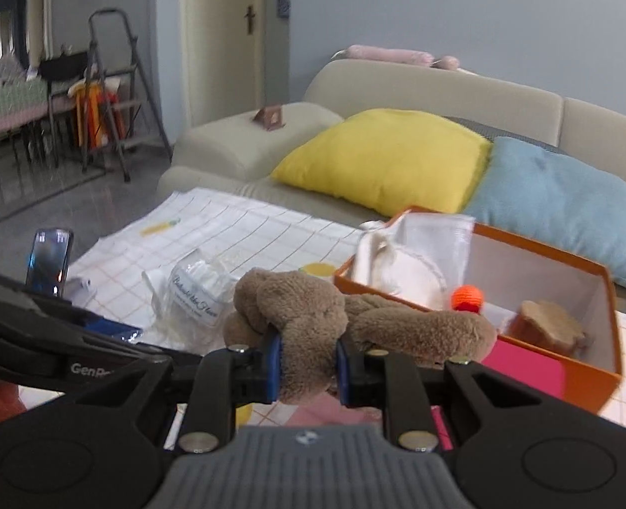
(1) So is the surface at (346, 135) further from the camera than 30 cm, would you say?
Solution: yes
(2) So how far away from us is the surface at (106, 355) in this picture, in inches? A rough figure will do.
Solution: Maybe 5 in.
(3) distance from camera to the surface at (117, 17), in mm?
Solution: That's 1962 mm.
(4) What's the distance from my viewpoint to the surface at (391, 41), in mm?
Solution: 1340 mm, roughly.
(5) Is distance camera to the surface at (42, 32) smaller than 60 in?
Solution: no
